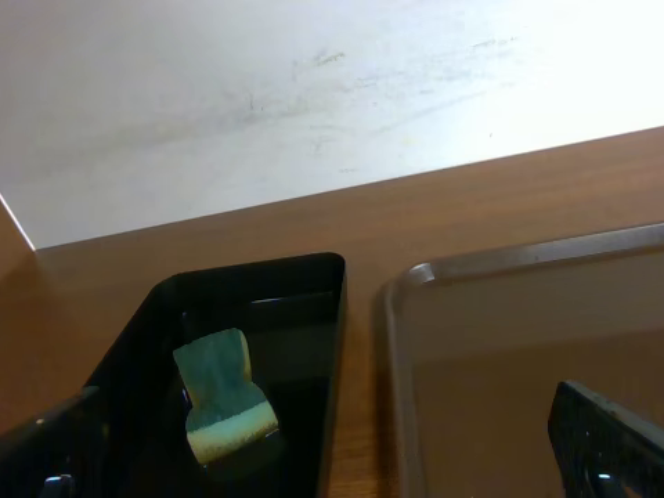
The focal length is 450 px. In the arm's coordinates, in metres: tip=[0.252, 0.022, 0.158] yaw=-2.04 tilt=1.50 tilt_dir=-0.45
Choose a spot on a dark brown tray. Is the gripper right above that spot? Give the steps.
Dark brown tray: at (628, 310)
Spot straight below the gripper: below the image
Offset right in the image: about 0.180 m
Offset up in the image: about 0.193 m
Image right, in the arm's axes = (cos(yaw), sin(yaw)) = (cos(-2.04), sin(-2.04)) = (-0.452, -0.892)
Image up, in the arm's axes = (-sin(yaw), cos(yaw)) = (0.892, -0.452)
Move = offset right * image right + offset up * image up = 0.180 * (-0.452, -0.892) + 0.193 * (0.892, -0.452) = (0.091, -0.248) m
Goal = tip + move = (0.252, 0.022) + (0.091, -0.248) = (0.343, -0.226) m
Length of the move = sqrt(0.091^2 + (-0.248)^2) = 0.264 m
Lined up (within 0.02 m)? 0.264 >= 0.02, so no
